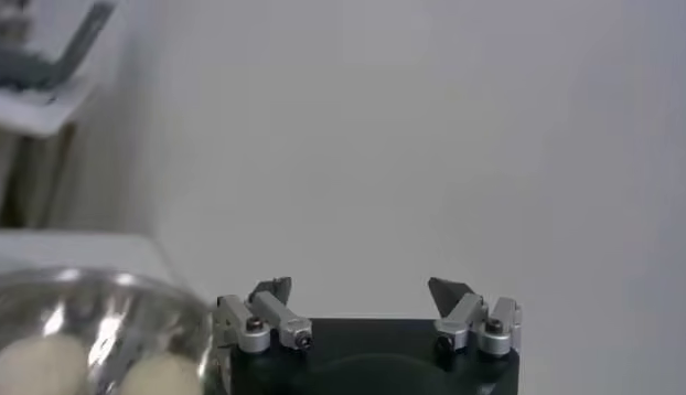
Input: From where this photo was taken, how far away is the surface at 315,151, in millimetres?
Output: It's 595 mm away.
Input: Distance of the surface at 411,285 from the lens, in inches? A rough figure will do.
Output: The camera is 18 in from the surface at 411,285.
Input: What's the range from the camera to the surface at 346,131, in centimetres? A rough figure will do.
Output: I'd say 56 cm.
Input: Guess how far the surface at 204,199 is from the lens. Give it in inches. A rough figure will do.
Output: Maybe 31 in.
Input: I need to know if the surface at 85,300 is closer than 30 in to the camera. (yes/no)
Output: yes
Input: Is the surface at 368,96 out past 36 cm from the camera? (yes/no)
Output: yes
